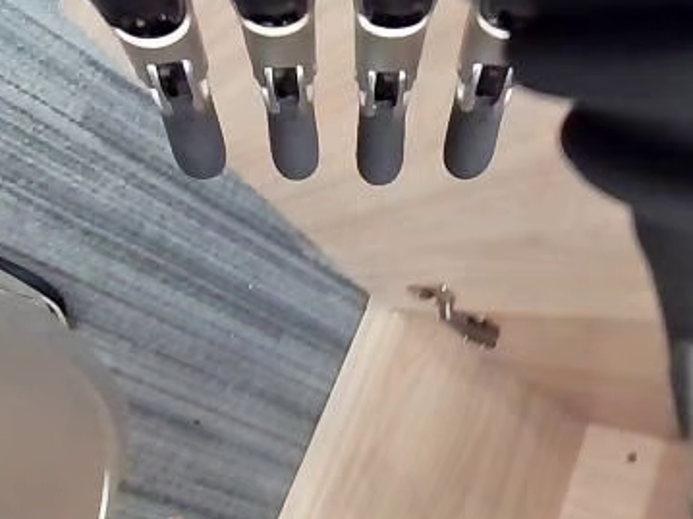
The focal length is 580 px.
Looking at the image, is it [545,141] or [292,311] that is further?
[292,311]

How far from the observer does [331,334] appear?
0.659m

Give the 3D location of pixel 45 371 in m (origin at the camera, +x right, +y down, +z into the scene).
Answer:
(-0.085, 0.032, 0.167)

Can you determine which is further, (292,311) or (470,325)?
(292,311)

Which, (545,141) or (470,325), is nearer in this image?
(545,141)

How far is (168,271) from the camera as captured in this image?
1.883 ft

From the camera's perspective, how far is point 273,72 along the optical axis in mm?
135

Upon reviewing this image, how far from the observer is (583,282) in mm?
379

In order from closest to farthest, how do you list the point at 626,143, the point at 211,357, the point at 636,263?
the point at 626,143, the point at 636,263, the point at 211,357

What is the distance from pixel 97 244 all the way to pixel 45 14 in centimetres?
20.8

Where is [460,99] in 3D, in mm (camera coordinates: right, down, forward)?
(25, -35, 127)

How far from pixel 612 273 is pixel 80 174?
1.487ft

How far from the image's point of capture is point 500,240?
392mm

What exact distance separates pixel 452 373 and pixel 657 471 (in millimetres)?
262

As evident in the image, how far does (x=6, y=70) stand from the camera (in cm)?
51.7

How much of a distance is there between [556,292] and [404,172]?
0.453ft

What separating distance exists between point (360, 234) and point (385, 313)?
0.154m

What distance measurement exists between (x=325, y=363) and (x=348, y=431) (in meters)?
0.085

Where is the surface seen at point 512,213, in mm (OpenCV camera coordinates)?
(103, -28, 358)

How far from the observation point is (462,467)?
65.9 cm

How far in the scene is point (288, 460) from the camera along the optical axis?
0.625m

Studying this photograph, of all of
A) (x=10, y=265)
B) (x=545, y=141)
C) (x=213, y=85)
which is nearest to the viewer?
(x=545, y=141)

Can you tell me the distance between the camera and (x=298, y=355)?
2.095 feet
